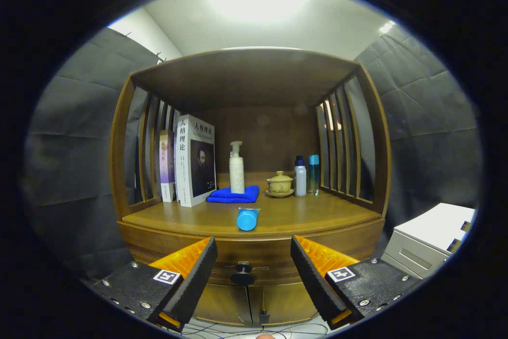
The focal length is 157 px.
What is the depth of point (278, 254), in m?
0.218
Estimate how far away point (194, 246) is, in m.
0.120
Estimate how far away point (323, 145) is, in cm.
51.8
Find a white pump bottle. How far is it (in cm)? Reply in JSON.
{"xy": [237, 168], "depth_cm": 47.1}
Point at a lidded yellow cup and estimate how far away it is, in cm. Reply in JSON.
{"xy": [279, 184], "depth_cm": 44.7}
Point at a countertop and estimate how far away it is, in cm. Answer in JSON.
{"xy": [304, 213], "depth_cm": 30.1}
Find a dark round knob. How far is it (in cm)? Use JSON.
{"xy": [243, 273], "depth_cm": 19.2}
